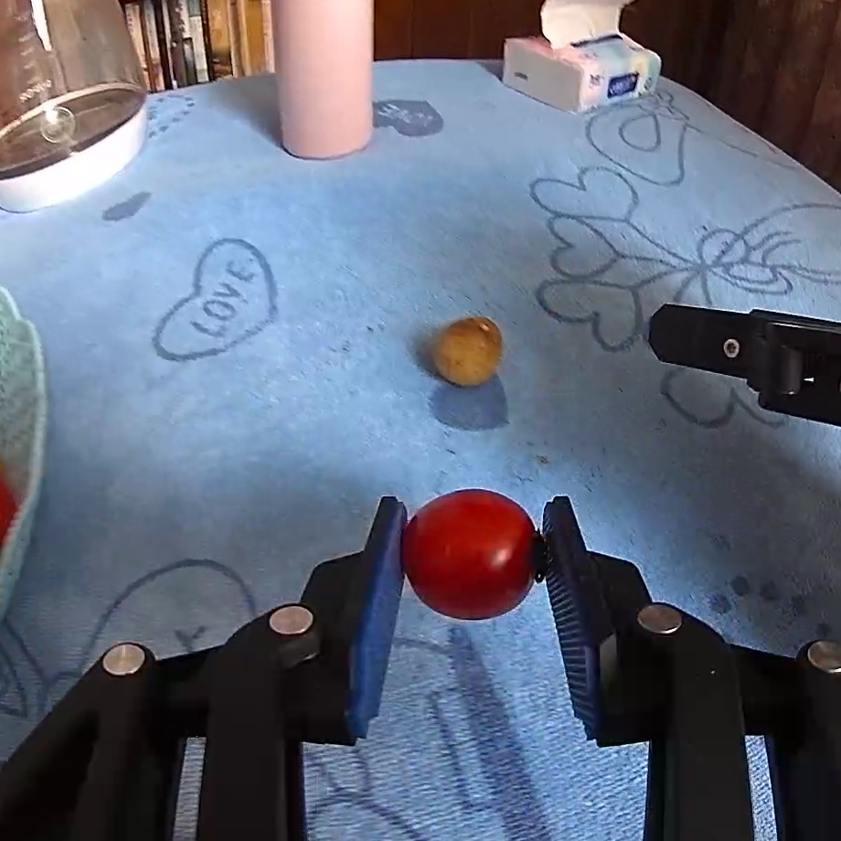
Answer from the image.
The small tan round fruit located at 469,351: how wide? Report lengths in cm. Roughly is fine. Write numbers in words. -> Three centimetres
depth from camera for the mint lattice fruit basket located at 9,361
Report lengths in cm. Roughly is fine. Write numbers in words. -> Sixteen centimetres
Which is nearer to us in this shot, the tissue box located at 582,65 or the small tan round fruit located at 469,351? -> The small tan round fruit
Of the pink tumbler located at 324,42 and the red cherry tomato located at 469,553, which lies nearer to the camera? -> The red cherry tomato
